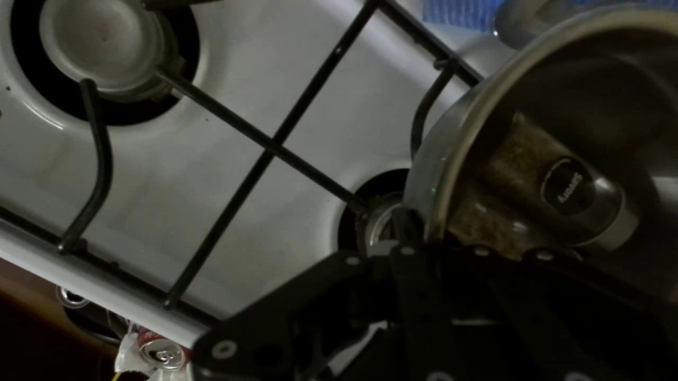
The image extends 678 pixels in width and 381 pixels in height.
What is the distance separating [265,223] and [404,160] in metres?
0.108

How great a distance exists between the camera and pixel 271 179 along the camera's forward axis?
0.262 meters

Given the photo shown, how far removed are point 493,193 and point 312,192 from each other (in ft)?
0.404

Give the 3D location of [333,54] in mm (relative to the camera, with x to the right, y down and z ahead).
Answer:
(-5, -77, 215)

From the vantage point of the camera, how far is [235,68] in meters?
0.247

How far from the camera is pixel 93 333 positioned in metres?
0.563

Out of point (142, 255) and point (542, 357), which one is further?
point (142, 255)

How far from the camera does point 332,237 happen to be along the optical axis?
27.8cm

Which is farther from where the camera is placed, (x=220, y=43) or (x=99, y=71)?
(x=220, y=43)

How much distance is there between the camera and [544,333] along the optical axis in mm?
82

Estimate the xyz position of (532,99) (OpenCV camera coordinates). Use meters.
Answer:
(0.092, -0.045, 0.189)

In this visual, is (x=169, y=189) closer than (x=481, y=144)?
No

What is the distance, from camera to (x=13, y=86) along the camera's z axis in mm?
222

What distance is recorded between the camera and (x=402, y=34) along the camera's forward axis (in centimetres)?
25.2

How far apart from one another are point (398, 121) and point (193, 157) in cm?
14.0

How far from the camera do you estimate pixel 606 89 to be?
0.182m

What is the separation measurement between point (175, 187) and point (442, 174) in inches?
7.17

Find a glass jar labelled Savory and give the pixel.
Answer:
(551, 184)
